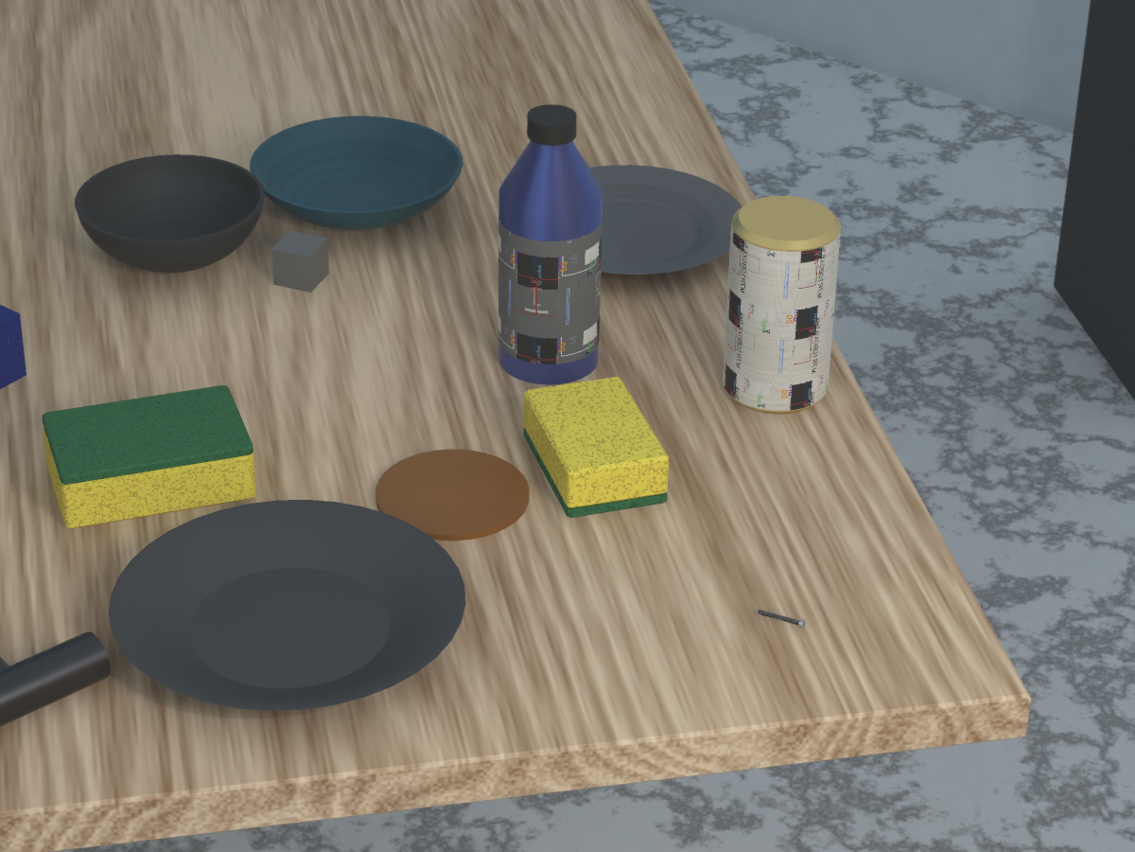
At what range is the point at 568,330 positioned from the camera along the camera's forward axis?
1676 millimetres

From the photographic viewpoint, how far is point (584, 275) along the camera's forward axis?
5.448 feet

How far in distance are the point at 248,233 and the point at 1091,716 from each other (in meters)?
1.446

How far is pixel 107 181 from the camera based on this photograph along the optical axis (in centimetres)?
184.1

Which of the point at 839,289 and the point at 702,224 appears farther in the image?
the point at 839,289

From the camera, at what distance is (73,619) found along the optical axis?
1.479 m

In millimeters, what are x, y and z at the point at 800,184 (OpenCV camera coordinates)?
(344, -357, 3975)

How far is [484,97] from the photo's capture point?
2.041 metres

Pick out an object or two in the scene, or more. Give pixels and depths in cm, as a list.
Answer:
- bowl (357, 170): 192.5 cm
- can (780, 304): 162.2 cm

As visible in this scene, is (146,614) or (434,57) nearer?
(146,614)

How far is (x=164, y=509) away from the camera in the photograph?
156.3 cm

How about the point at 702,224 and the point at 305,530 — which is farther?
the point at 702,224

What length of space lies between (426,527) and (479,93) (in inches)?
23.08

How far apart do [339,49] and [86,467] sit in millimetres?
661

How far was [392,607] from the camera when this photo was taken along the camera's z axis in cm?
148.4

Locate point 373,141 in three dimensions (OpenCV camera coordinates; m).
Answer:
(-0.140, -0.204, 1.933)

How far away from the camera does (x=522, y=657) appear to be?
4.780 ft

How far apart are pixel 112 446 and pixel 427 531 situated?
19.0 centimetres
